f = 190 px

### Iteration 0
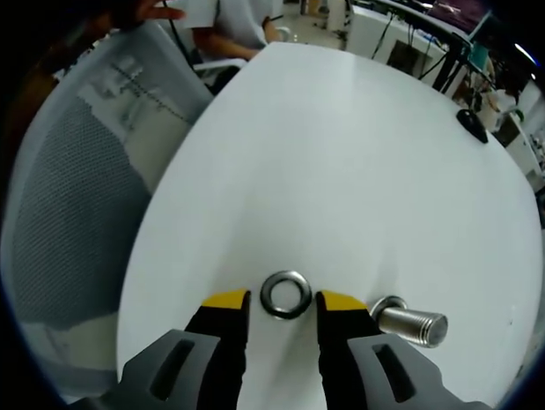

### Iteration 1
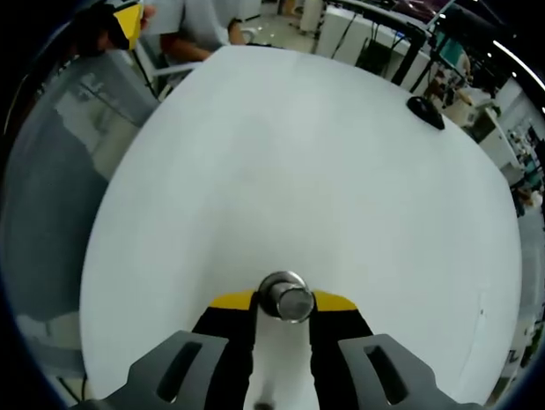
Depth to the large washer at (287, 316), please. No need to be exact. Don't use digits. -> seven centimetres
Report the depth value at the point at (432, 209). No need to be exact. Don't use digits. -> seventeen centimetres
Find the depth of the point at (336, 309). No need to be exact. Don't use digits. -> eight centimetres
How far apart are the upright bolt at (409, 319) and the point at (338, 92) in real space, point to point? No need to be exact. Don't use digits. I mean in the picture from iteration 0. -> twenty-five centimetres
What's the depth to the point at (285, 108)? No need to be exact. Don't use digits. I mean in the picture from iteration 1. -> twenty-two centimetres
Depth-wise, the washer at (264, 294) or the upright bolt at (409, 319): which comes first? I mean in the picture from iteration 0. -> the upright bolt
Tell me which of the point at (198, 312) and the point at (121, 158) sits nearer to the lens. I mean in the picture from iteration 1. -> the point at (198, 312)
